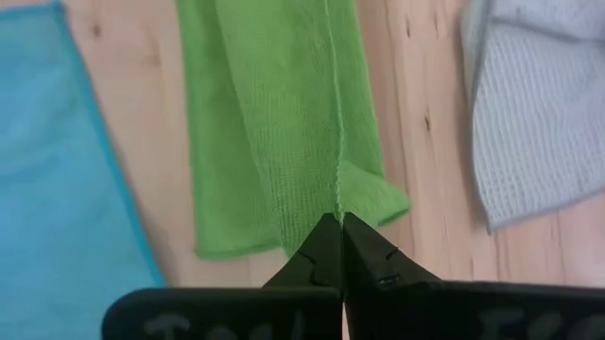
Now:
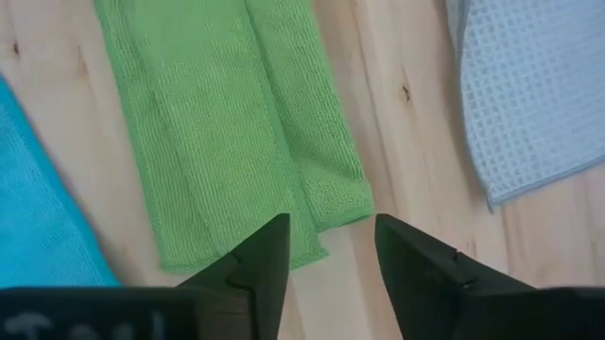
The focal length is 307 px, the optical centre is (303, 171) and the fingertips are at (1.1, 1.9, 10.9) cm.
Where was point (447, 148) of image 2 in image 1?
[456, 176]
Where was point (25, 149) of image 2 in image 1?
[87, 119]
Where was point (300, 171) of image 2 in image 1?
[342, 175]
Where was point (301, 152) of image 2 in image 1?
[345, 159]
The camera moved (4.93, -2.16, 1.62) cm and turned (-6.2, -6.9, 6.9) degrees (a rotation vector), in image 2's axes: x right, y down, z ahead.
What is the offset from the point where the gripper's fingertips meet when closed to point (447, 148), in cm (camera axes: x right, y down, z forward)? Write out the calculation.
Same point in image 1: (456, 176)
Lens distortion: small
Corrected for the turn = (456, 176) rotated by (6.2, 6.9, -6.9) degrees = (504, 120)
Shift in x = 504 - 447 = 57 px
Pixels from centre = 504 - 303 = 201 px
Depth = (focal length * move right - pixels from centre * move ahead) / shift = (307 * 4.93 - 201 * 1.62) / 57 = (1513.51 - 325.62) / 57 = 1187.89 / 57 = 20.8 cm
Right of the camera = (x - centre x) * depth / focal length = (447 - 303) * 20.8 / 307 = 9.8 cm
Down from the camera = (y - centre y) * depth / focal length = (148 - 171) * 20.8 / 307 = -1.6 cm
From the fingertips = (right, down, depth) - fingertips = (9.8, -1.6, 20.8) - (1.1, 1.9, 10.9) = (8.7, -3.5, 9.9) cm
Between the fingers? no
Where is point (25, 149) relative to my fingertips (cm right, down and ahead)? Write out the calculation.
Same point in image 1: (87, 119)
Lens distortion: small
Corrected for the turn = (87, 119) rotated by (6.2, 6.9, -6.9) degrees = (129, 112)
Shift in x = 129 - 25 = 104 px
Pixels from centre = 129 - 303 = -174 px
Depth = (focal length * move right - pixels from centre * move ahead) / shift = (307 * 4.93 - (-174) * 1.62) / 104 = (1513.51 - (-281.88)) / 104 = 1795.39 / 104 = 17.3 cm
Right of the camera ~ -15.9 cm
Down from the camera ~ -1.2 cm
From the fingertips = (right, down, depth) - fingertips = (-15.9, -1.2, 17.3) - (1.1, 1.9, 10.9) = (-17.0, -3.1, 6.4) cm
Between the fingers? no
